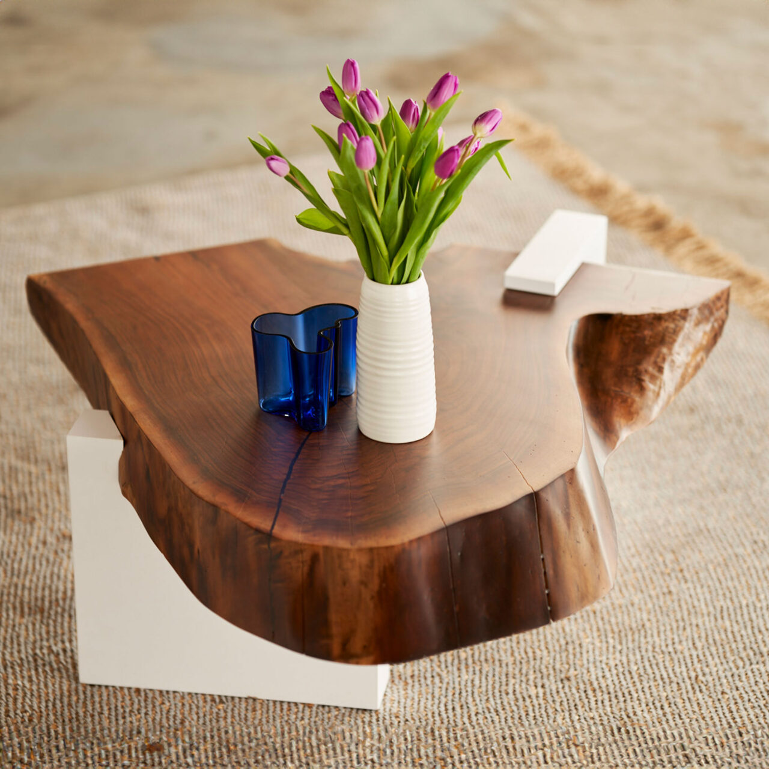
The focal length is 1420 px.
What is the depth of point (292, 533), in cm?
186.3
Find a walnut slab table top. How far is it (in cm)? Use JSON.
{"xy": [355, 493], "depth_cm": 193.5}
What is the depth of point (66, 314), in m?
2.420
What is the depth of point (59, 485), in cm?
288.0
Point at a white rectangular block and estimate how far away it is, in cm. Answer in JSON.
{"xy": [164, 607], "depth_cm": 223.9}
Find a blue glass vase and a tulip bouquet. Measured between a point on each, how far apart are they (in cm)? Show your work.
Blue glass vase: at (304, 361), depth ≈ 198.7 cm
Tulip bouquet: at (390, 172), depth ≈ 187.5 cm
Offset across the image ≈ 27.5 cm
Depth offset = 198.7 − 187.5 = 11.2 cm
Straight-line distance = √(offset across the image² + depth offset²) = √(27.5² + 11.2²) = 29.7 cm
